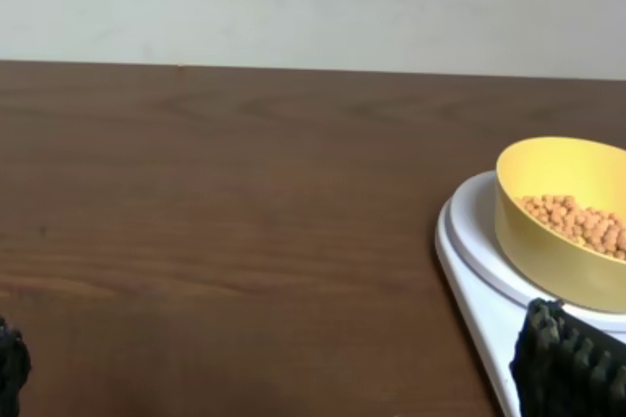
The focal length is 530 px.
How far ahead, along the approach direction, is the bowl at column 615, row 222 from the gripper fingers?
I'd say 21 cm.
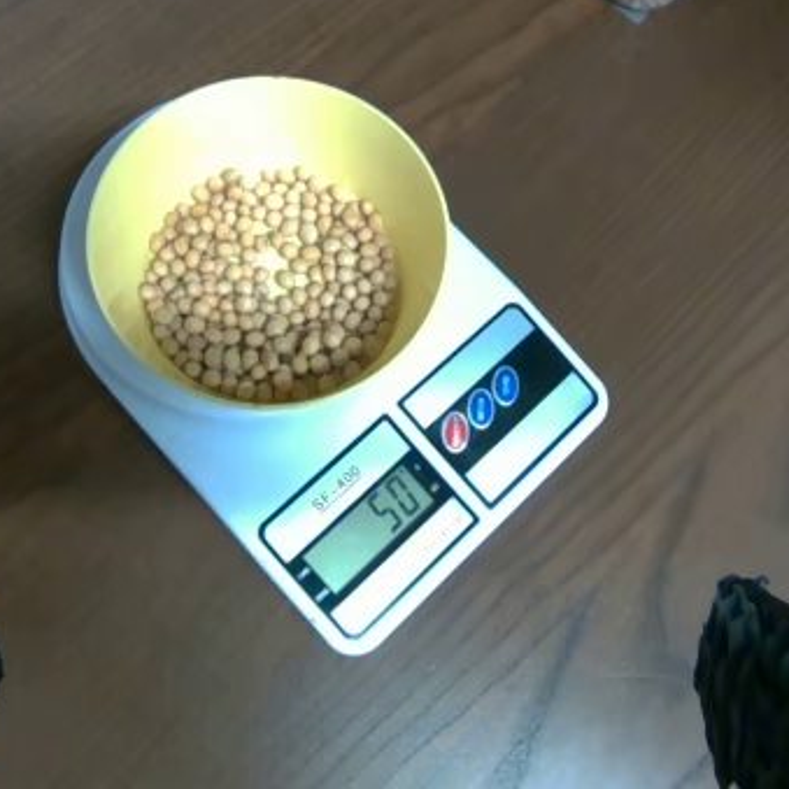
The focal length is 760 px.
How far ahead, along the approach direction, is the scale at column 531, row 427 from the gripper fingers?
I'd say 19 cm.
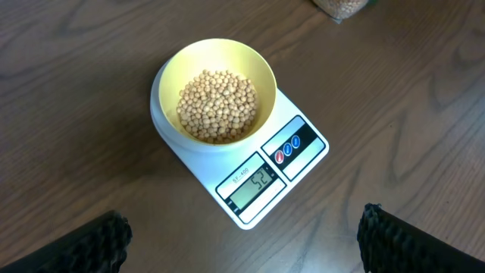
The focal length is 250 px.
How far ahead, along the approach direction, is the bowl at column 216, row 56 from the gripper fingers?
I'd say 22 cm.
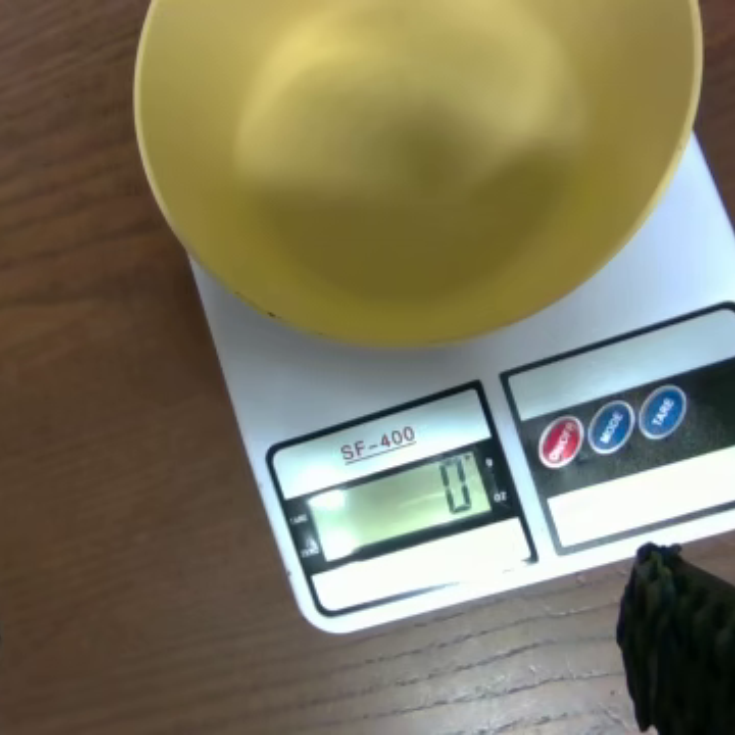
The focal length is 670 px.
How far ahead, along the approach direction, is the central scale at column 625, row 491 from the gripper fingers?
I'd say 8 cm.
